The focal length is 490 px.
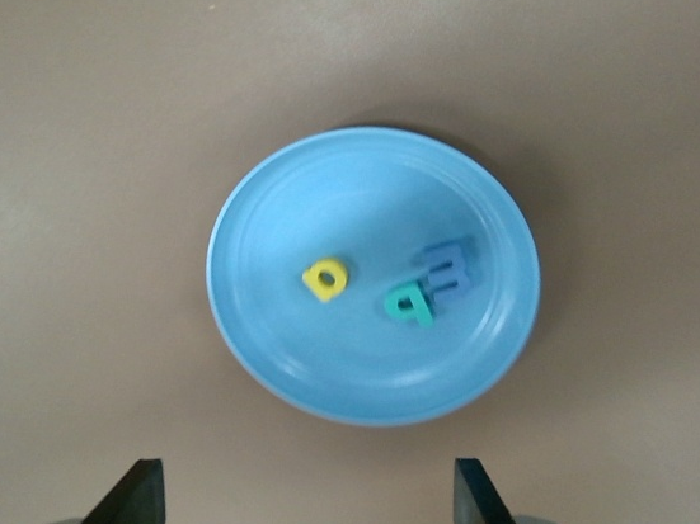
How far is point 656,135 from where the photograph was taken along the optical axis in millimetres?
260

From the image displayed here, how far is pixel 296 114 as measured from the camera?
0.901 feet

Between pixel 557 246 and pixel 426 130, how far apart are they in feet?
0.338

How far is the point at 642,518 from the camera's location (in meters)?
0.367

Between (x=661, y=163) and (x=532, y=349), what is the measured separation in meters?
0.131

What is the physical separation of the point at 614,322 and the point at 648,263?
0.138 feet

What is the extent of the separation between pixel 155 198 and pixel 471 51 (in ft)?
0.657

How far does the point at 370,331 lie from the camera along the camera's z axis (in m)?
0.320

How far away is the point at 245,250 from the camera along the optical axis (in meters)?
0.302

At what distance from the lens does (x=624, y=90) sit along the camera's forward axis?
253 millimetres

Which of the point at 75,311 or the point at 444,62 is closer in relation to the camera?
the point at 444,62

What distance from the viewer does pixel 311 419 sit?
14.29 inches

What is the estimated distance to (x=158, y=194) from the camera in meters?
0.302

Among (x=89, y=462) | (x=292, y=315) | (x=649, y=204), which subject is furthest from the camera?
(x=89, y=462)

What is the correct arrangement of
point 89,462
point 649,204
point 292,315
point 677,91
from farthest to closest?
1. point 89,462
2. point 292,315
3. point 649,204
4. point 677,91

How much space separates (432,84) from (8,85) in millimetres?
243

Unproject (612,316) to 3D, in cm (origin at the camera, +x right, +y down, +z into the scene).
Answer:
(16.2, 3.4, 30.3)

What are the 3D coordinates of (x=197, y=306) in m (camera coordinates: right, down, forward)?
(-0.104, 0.030, 0.332)

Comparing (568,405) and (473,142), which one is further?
(568,405)

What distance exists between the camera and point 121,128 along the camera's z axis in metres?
0.288

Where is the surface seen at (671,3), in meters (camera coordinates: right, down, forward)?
(0.150, -0.121, 0.236)

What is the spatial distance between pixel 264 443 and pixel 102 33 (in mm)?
296
